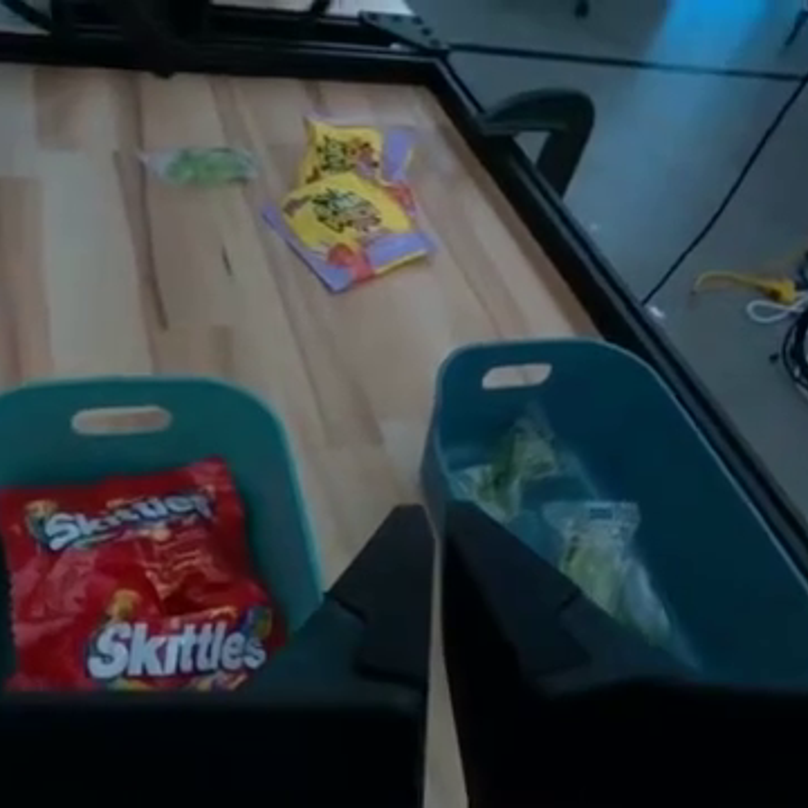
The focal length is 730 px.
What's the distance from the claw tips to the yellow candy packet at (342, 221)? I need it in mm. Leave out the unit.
334
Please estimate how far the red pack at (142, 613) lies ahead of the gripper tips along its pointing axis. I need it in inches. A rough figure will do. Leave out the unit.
3
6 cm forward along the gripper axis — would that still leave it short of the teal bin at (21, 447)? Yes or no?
yes
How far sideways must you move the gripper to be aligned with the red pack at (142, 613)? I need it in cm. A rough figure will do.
left by 7
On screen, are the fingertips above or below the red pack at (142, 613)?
above
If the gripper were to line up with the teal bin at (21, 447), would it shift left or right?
left
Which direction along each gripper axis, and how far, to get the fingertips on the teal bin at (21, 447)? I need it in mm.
left by 121 / down by 43 / forward by 129
